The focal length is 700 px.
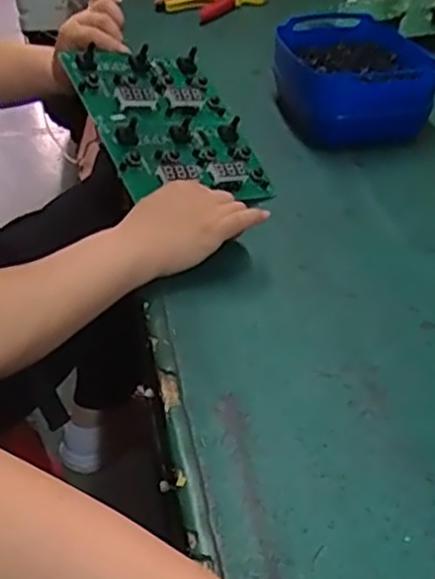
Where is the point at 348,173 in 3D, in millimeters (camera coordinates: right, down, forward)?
(140, -122, 779)

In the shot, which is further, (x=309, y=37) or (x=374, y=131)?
(x=309, y=37)

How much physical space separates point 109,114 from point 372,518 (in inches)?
18.05

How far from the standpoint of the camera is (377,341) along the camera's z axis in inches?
21.95

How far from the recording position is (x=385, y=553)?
0.403 metres

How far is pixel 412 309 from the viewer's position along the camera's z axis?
58.6 centimetres

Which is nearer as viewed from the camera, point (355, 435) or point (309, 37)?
point (355, 435)

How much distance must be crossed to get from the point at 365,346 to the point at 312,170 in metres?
0.286

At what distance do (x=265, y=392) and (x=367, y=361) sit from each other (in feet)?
0.285

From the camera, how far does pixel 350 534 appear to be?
413mm

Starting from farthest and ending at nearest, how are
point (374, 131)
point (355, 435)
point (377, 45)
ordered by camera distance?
point (377, 45)
point (374, 131)
point (355, 435)

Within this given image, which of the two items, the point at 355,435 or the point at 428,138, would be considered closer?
the point at 355,435

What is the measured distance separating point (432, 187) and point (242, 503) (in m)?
0.460

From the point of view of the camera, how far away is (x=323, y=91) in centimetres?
80.3

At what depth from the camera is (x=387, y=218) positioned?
70.3cm

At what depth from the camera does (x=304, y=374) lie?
52.8 cm

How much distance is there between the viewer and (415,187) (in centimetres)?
75.7

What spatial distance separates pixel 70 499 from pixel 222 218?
316 millimetres

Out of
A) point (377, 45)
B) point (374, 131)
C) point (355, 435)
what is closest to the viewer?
point (355, 435)

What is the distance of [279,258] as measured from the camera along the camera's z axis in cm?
64.6

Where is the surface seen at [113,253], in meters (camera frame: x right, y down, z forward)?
(-0.083, -0.027, 0.552)

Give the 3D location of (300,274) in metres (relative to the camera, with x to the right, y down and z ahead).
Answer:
(0.073, -0.011, 0.627)

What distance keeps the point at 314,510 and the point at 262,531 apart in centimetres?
3.8
